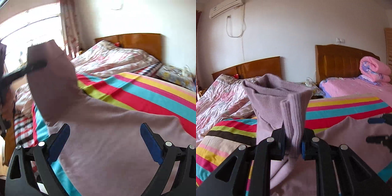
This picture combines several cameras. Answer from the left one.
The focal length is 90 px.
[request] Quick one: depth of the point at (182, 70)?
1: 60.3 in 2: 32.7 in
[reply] 2
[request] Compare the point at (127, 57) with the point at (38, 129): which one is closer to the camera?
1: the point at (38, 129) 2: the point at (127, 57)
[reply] 1
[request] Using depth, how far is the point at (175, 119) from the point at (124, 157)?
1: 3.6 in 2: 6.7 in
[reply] 2
